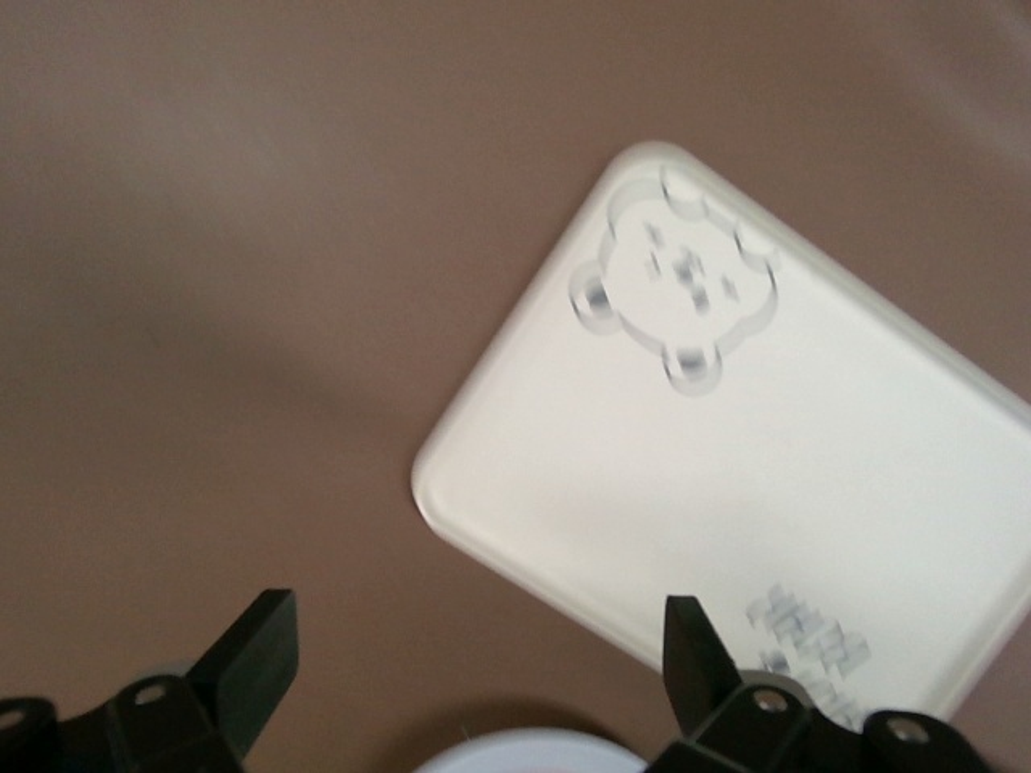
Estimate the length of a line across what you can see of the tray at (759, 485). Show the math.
Actual span ≈ 27.3 cm
Edge pixels: (639, 659), (880, 297)
Apparent span = √((880 − 639)² + (659 − 297)²) = 435 px
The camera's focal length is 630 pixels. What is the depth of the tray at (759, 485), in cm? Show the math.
Depth = focal length × actual span ÷ apparent span = 630 × 27.3 ÷ 435 = 39.5 cm
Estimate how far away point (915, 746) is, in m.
0.092
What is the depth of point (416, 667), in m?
0.394
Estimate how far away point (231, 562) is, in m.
0.382
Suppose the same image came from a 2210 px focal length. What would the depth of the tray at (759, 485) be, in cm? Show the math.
Depth = focal length × actual span ÷ apparent span = 2210 × 27.3 ÷ 435 = 138.7 cm
